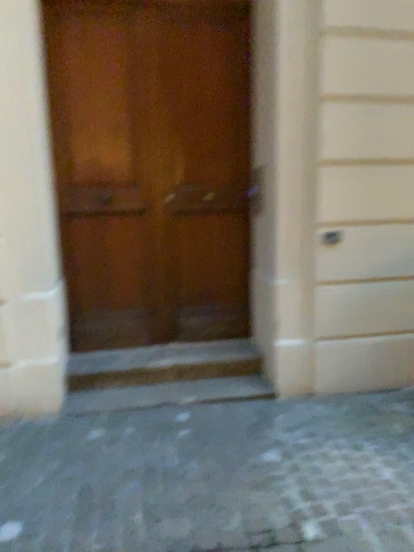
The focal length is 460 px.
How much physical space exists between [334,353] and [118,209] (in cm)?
178

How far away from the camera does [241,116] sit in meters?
3.34

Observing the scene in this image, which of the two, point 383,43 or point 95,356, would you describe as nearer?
point 383,43

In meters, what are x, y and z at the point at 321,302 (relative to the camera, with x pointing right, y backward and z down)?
(0.76, -3.03, 0.21)

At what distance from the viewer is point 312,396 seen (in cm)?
308

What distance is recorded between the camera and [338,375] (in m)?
3.11

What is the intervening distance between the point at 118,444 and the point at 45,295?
3.12ft

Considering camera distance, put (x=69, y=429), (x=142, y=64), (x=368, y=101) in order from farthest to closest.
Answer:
(x=142, y=64) → (x=368, y=101) → (x=69, y=429)

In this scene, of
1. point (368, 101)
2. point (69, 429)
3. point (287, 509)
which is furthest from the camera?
point (368, 101)

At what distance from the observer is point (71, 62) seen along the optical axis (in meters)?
3.06

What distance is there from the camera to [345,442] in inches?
98.7

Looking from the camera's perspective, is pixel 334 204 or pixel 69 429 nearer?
pixel 69 429

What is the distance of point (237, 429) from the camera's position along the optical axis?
2.63 m

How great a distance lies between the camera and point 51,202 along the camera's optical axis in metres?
2.72

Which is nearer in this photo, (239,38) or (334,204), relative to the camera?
(334,204)

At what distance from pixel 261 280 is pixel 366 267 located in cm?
72

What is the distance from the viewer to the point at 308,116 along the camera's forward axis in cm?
285

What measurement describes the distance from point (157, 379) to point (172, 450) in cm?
82

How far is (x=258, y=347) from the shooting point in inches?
132

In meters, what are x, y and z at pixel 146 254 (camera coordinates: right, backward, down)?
(-0.43, -3.35, -0.11)

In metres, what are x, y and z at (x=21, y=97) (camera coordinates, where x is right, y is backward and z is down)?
(-1.02, -2.54, -0.95)

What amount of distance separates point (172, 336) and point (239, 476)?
1.42 meters

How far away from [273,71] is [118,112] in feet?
3.54
